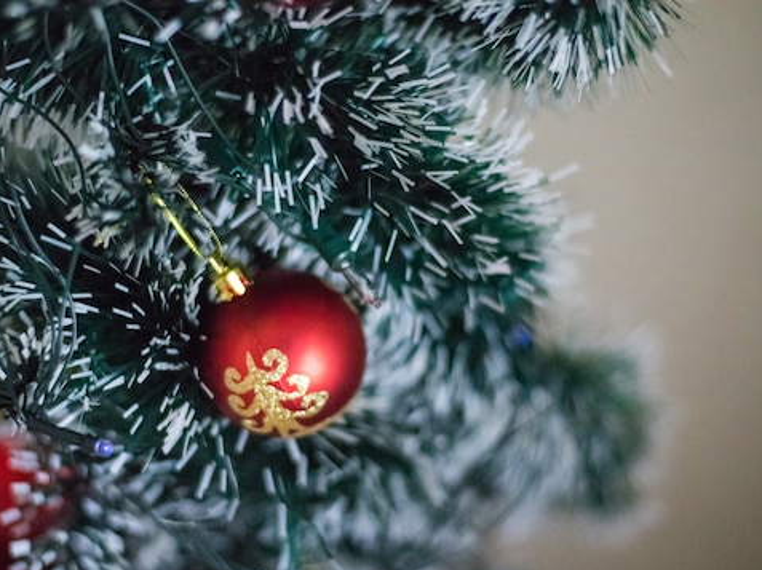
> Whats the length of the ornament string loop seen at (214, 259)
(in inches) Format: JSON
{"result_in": 1.9}
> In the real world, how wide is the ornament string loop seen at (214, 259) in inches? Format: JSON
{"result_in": 0.3}
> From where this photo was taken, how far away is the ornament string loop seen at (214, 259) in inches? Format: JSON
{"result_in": 15.3}
